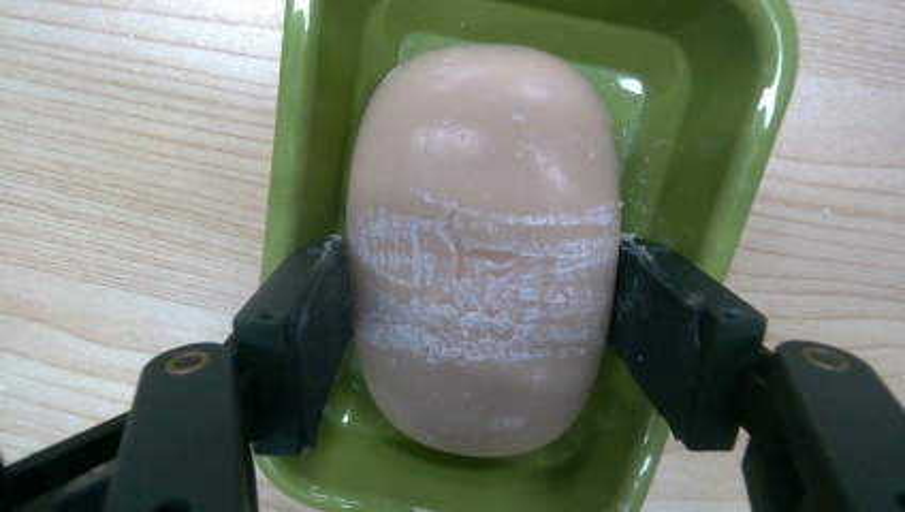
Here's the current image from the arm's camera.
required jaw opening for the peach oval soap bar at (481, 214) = 0.047 m
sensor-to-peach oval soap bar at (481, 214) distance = 0.075 m
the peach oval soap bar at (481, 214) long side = 0.073 m
